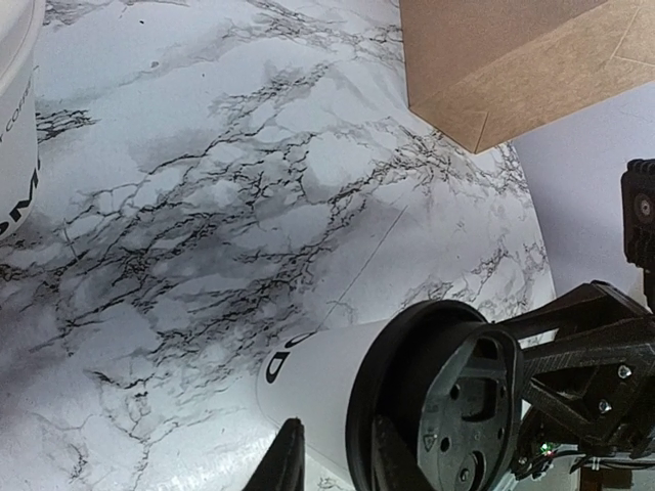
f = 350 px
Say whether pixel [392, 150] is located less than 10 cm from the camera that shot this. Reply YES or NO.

NO

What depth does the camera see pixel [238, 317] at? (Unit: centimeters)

Somewhere near 18.6 cm.

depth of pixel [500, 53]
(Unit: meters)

Looks like 0.236 m.

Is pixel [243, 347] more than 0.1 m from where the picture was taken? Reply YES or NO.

YES

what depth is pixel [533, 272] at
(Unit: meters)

Depth: 0.442 m.

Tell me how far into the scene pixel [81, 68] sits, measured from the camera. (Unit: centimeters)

Pixel [81, 68] sits about 14.8 cm away.

